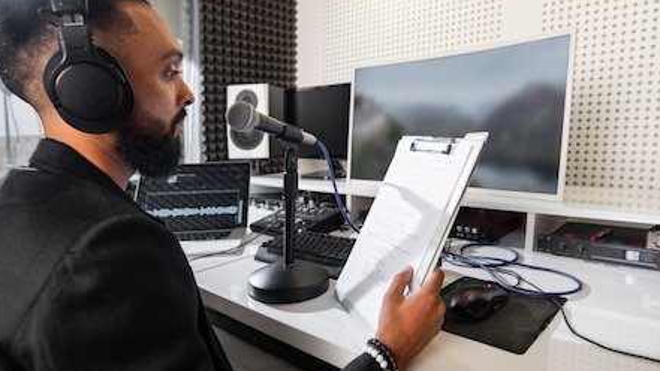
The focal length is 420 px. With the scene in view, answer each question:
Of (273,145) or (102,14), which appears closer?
(102,14)

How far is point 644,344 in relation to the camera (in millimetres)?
657

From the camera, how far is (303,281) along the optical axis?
2.89 ft

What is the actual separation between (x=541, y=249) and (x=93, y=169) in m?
1.07

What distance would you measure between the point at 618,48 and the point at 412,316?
133 centimetres

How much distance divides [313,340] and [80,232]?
0.40 m

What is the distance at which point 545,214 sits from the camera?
1.13 metres

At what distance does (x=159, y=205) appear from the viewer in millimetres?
1367

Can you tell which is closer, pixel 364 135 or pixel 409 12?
pixel 364 135

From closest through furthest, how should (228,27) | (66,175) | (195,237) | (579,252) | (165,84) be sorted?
(66,175) → (165,84) → (579,252) → (195,237) → (228,27)

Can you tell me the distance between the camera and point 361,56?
2.17m

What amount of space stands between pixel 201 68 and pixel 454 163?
189cm

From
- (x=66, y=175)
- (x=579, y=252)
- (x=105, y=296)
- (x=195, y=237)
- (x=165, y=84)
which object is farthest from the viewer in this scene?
(x=195, y=237)

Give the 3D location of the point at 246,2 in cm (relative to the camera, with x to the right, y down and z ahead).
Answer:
(-47, -105, 244)

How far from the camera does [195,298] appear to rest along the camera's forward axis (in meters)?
0.55

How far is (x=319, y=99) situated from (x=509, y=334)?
57.8 inches

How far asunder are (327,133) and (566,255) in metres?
1.15

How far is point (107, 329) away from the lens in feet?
1.49

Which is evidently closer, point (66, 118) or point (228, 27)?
point (66, 118)

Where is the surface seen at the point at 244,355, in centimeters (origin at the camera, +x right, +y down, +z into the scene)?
(-18, 36, 92)

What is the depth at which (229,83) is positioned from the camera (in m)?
2.41

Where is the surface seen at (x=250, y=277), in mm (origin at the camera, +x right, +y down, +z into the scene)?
(-166, 197, 927)

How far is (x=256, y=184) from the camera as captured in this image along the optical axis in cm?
199
